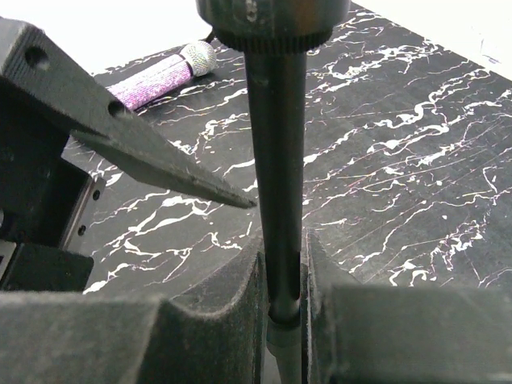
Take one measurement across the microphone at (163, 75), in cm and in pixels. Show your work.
True size ≈ 4.3 cm
Endpoints: (157, 62), (171, 89)
Apparent size = sqrt((171 - 157)^2 + (89 - 62)^2) = 30 px
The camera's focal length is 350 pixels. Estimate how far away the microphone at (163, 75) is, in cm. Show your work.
Distance from the camera = focal length * true size / apparent size = 350 * 4.3 / 30 = 50.2 cm
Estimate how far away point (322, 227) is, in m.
0.358
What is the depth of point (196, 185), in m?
0.169
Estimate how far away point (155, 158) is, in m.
0.153
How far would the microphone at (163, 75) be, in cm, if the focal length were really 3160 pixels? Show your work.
Distance from the camera = focal length * true size / apparent size = 3160 * 4.3 / 30 = 452.9 cm
